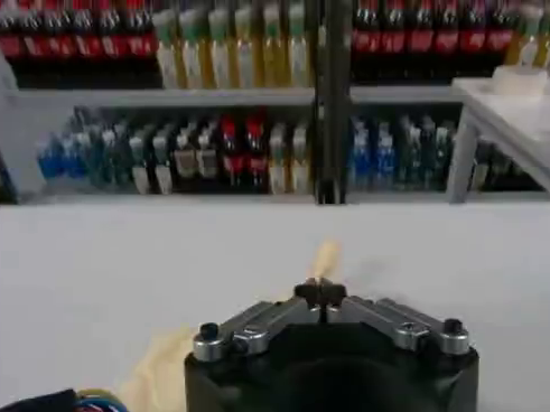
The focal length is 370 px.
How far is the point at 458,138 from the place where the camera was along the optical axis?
85.9 centimetres

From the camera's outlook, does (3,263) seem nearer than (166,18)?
Yes

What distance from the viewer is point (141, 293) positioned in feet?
0.901

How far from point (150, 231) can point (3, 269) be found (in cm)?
11.1

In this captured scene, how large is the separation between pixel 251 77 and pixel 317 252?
851 mm

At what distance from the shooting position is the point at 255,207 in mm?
370

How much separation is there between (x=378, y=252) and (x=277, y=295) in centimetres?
9.2

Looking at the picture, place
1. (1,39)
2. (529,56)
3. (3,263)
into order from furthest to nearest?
(1,39), (529,56), (3,263)

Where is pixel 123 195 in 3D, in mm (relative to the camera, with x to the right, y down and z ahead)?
(-484, -34, 1246)

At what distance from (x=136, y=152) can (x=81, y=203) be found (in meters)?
0.234

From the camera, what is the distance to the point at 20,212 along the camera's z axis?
0.388 m

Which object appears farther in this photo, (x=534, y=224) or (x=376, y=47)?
(x=376, y=47)

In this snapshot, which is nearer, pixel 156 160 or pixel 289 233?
pixel 289 233

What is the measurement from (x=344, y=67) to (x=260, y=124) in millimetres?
323

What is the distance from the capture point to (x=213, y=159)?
1166 mm

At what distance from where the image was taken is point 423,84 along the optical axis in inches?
38.60

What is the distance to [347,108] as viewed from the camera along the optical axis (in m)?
0.967

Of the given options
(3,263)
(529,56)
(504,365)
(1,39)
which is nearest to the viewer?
(504,365)

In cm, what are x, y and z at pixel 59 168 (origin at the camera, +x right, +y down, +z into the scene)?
(-67.3, -11.7, 123.1)

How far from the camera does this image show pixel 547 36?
916 mm

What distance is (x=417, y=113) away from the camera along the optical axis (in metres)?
1.186

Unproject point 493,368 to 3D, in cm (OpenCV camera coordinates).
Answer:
(12.6, 9.4, 20.0)

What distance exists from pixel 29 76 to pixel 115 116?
0.262m
